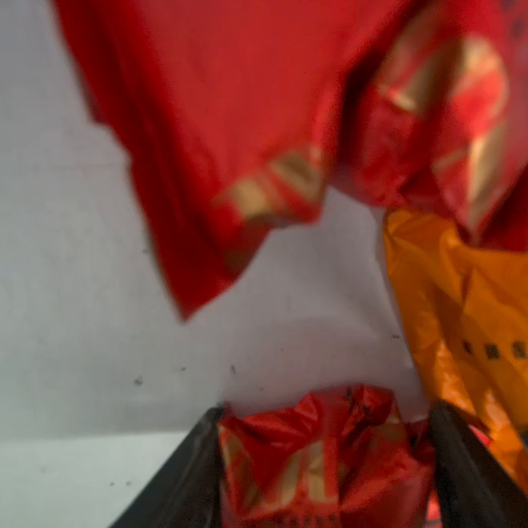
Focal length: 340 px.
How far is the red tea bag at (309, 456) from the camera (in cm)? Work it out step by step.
Actual size ≈ 5.2 cm
Opposite edges: (222, 456), (431, 456)
Size in the image = 431 − 222 = 209 px
Distance from the camera = focal length × actual size / size in the image = 340 × 5.2 / 209 = 8.5 cm
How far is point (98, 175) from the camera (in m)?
0.07
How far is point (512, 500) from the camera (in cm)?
6.1
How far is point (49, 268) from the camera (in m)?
0.07
